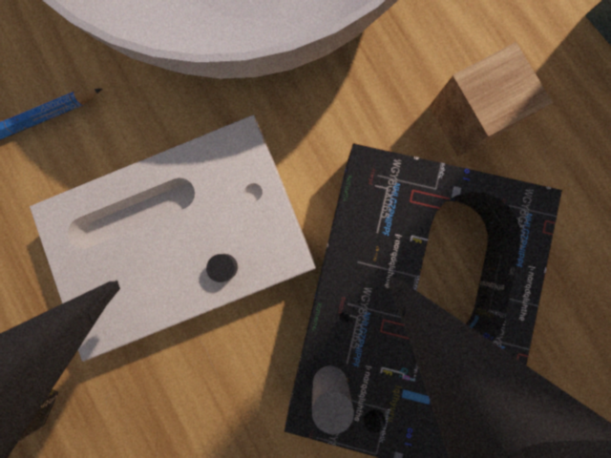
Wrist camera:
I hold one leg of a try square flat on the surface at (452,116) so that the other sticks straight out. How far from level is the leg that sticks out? About 0°
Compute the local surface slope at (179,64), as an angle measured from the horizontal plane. About 81°
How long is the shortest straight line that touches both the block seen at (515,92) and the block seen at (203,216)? About 9 centimeters
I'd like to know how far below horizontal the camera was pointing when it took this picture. About 86°
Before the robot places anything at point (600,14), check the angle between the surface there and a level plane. About 90°
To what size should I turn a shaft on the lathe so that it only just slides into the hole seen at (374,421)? About 1 centimeter
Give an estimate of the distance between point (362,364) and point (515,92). About 14 centimeters
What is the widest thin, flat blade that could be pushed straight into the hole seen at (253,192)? About 1 centimeter
